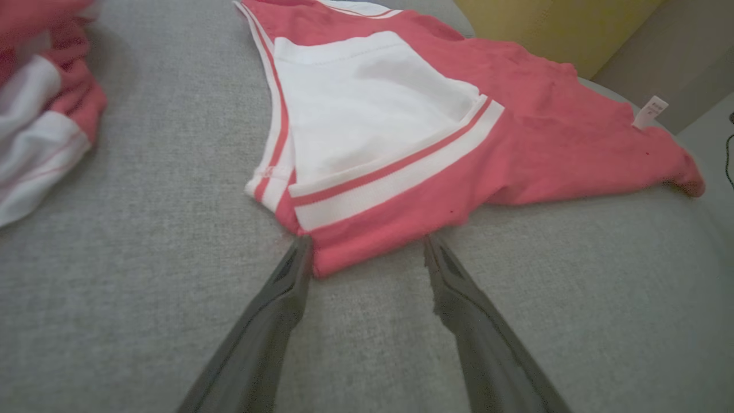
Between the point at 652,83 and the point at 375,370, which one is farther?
the point at 652,83

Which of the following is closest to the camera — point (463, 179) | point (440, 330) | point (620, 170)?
point (440, 330)

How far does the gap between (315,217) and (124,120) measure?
0.093 m

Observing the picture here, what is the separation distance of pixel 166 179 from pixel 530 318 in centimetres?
16.5

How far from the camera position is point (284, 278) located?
3.29 inches

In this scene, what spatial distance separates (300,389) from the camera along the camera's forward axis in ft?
0.282

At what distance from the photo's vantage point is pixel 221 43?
0.549ft

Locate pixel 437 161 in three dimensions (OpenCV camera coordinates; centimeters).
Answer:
(3.3, -2.7, 13.0)

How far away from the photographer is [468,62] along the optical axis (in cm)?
26.0

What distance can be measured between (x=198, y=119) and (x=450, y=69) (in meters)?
0.208

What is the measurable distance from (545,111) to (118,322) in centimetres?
29.5

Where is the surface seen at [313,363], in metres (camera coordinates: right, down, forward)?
(-0.017, 0.047, 0.090)

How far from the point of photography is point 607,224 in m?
0.185

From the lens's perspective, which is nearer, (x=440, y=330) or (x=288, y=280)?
(x=288, y=280)

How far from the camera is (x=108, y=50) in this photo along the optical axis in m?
0.136

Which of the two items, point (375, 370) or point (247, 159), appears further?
point (247, 159)

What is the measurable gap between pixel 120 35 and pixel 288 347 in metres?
0.188

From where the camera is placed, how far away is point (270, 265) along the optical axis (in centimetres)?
10.1

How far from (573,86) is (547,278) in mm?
247

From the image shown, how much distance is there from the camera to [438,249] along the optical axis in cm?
9.6

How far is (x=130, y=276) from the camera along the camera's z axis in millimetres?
86

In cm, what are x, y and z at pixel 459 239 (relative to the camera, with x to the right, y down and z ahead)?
(4.4, 1.0, 13.6)

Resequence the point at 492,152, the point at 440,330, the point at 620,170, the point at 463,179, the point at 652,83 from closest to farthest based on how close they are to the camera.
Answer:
the point at 440,330 < the point at 463,179 < the point at 492,152 < the point at 620,170 < the point at 652,83
